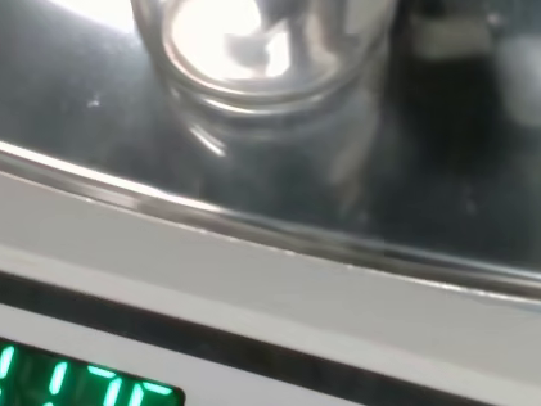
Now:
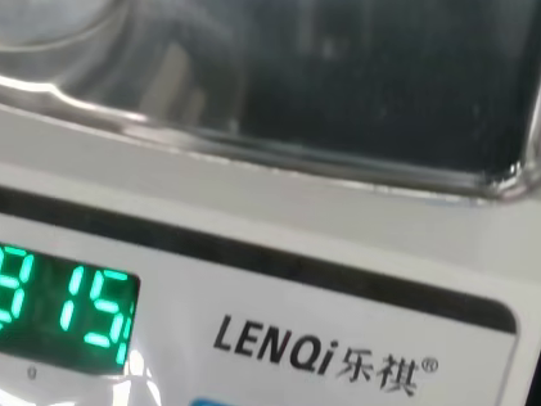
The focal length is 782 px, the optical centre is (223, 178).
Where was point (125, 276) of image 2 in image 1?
[168, 391]
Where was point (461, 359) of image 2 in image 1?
out of view
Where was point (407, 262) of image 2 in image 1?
[500, 387]
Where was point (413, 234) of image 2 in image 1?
[506, 353]
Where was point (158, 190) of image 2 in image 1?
[210, 292]
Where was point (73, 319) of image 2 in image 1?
out of view
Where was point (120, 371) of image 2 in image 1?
out of view
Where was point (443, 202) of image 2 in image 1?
out of view
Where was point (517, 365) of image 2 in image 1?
out of view
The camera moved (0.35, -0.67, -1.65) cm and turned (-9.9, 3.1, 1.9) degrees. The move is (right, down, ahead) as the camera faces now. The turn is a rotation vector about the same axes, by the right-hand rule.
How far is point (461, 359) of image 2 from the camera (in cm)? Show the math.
In image 1: out of view, so can't triangulate
Depth ≈ 15.8 cm
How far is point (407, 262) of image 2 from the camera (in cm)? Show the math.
In image 1: (500, 387)
Lens distortion: small
Corrected for the turn = (500, 387) rotated by (9.9, -3.1, -1.9) degrees = (450, 237)
Disparity in x = 450 - 407 = 43 px
Pixels from centre = 450 - 223 = 227 px
Depth = (focal length × move right - pixels from centre × move ahead) / disparity = (782 × 0.35 - 227 × (-1.65)) / 43 = (273.7 - (-374.55)) / 43 = 648.25 / 43 = 15.1 cm
